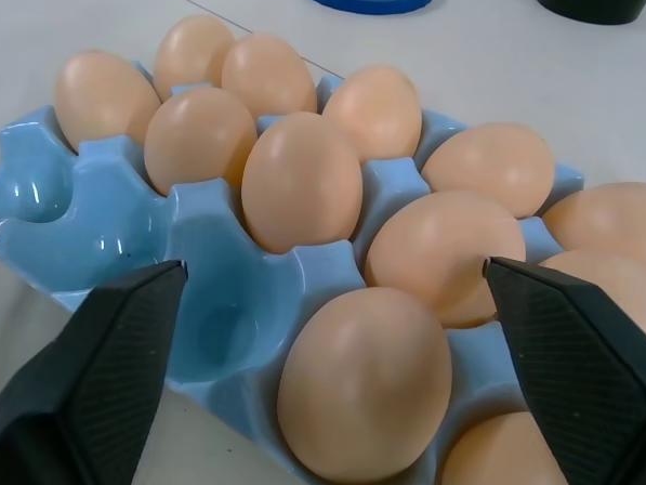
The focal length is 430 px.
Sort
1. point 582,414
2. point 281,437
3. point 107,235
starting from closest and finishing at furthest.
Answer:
point 582,414 → point 281,437 → point 107,235

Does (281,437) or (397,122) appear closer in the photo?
(281,437)

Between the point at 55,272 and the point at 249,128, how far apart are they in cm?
7.5

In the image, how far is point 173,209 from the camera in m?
0.122

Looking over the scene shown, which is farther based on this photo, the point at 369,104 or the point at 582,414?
the point at 369,104

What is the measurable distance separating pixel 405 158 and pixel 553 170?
50mm

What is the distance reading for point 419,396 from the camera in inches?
3.48

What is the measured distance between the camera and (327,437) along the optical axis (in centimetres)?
8.7

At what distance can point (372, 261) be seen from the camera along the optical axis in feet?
0.399

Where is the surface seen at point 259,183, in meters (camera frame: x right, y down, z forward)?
(-0.018, -0.017, 0.122)

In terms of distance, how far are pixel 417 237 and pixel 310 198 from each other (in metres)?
0.031

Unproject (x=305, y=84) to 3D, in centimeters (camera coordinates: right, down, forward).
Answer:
(-0.7, -6.4, 17.2)

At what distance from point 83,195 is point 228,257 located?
56 millimetres

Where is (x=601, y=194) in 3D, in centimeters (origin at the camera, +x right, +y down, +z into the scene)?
(9.2, -1.6, 14.2)

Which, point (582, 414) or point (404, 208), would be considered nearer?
point (582, 414)

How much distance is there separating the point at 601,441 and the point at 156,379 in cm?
7.4

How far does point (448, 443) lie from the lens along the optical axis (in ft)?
0.324

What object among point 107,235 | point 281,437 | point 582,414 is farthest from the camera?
point 107,235

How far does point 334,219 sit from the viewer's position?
121 millimetres

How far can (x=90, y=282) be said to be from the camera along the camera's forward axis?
135 millimetres

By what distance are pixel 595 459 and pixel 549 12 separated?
354 millimetres

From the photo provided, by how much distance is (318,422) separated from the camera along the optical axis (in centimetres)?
8.8

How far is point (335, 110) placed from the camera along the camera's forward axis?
0.151 metres
